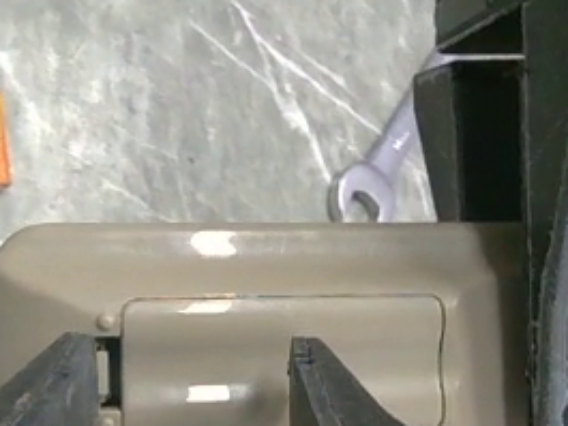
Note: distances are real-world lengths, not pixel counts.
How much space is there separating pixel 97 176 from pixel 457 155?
10.55 inches

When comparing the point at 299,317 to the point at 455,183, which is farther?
the point at 455,183

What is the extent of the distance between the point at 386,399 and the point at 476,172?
0.06 meters

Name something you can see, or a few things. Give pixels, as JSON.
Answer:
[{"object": "battery cover", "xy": [275, 367]}]

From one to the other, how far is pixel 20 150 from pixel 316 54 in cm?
19.8

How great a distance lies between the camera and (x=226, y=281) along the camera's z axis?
15.6cm

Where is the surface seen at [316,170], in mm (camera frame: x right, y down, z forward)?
(17, -24, 521)

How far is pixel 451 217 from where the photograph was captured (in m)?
0.20

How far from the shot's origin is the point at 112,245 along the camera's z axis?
155mm

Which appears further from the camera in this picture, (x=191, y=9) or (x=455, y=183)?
(x=191, y=9)

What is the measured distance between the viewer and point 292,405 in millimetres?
132

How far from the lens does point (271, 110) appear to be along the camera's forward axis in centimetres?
50.8

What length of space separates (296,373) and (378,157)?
42.8 cm

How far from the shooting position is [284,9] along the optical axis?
52.9 centimetres

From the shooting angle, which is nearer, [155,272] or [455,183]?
[155,272]

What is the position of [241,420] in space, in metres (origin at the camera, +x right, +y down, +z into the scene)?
(-0.007, 0.034, 0.153)

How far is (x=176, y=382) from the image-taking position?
150mm

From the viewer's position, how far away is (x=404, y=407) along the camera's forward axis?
0.520ft
